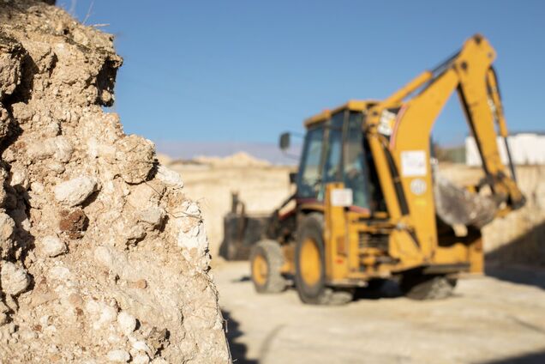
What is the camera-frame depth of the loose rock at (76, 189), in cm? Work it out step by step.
Opposite edges: (55, 198), (97, 183)
Physical span across the view ≈ 18.9 cm
Span in pixels = √((97 − 55)² + (198 − 183)²) = 45 px
Focal length ≈ 640 px
Distance from the camera = focal length × physical span ÷ span in pixels = 640 × 18.9 ÷ 45 = 268.8 cm
